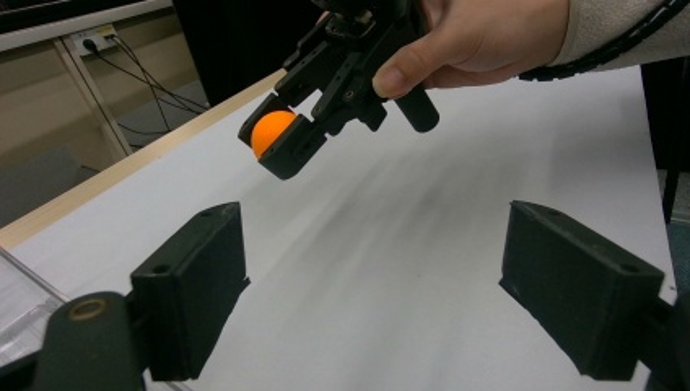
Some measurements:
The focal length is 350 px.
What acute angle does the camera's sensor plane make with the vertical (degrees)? 36 degrees.
